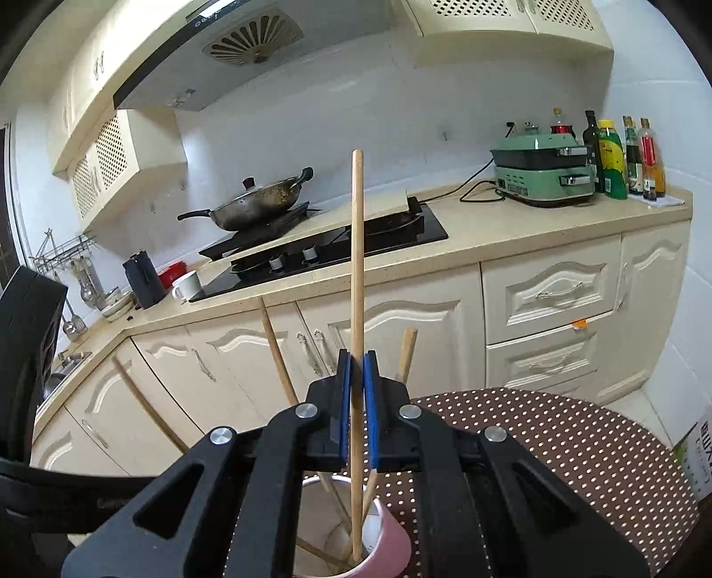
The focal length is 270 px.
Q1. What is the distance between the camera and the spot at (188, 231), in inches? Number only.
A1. 47.6

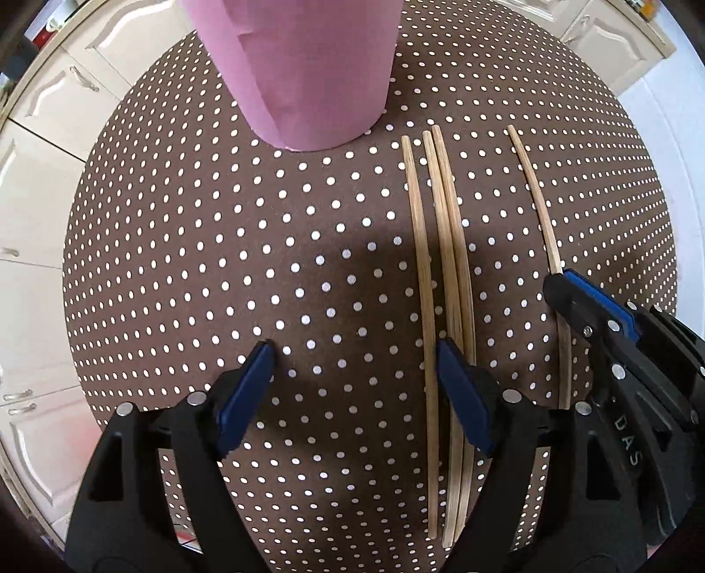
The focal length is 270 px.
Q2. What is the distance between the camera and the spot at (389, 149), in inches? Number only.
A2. 4.1

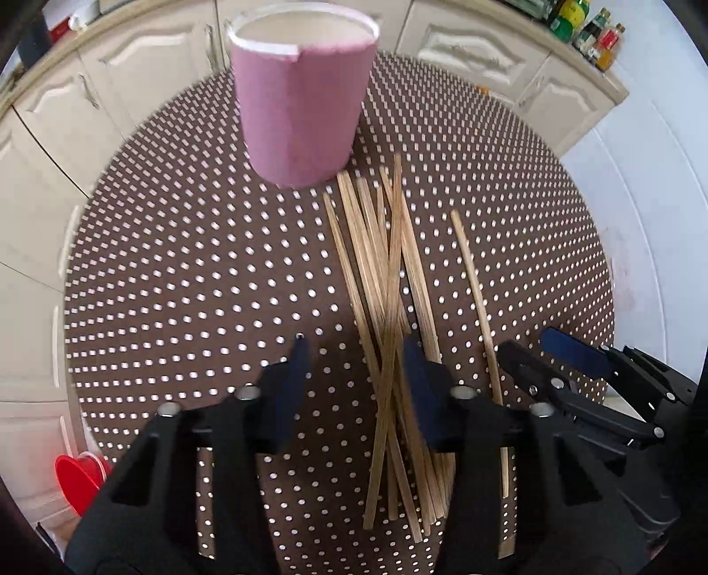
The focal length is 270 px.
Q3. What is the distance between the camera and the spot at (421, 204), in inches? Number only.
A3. 6.8

